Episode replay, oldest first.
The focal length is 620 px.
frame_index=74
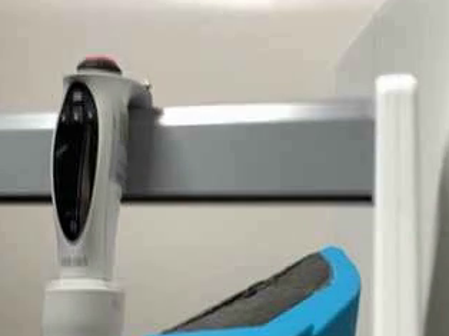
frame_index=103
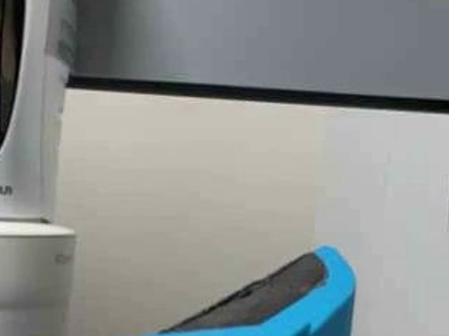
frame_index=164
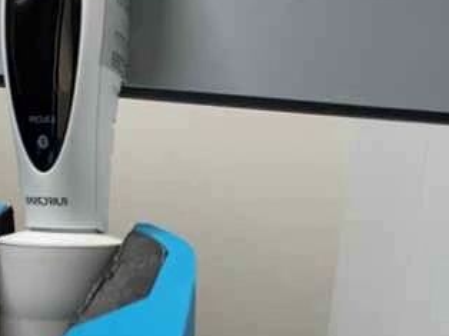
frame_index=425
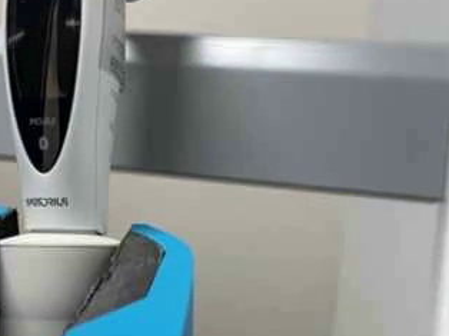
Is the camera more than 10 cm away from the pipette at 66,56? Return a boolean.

True

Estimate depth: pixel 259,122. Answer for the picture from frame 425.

21.1 cm

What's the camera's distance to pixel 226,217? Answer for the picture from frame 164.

85.4 cm

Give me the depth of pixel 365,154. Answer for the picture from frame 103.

38.3 cm

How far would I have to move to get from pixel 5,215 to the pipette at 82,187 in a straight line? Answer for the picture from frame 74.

80.9 cm

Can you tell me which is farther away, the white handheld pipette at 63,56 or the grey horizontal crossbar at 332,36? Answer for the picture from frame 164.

The grey horizontal crossbar

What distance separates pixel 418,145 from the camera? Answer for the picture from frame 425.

19.7 cm

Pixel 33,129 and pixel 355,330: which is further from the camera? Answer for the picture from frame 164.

Pixel 355,330

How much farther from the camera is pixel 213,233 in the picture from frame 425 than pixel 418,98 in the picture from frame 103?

70.1 cm

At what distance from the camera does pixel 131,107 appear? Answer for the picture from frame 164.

87.0 cm

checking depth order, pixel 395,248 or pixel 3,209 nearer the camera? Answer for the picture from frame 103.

Pixel 3,209

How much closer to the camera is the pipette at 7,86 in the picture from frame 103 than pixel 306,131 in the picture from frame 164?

64.1 cm

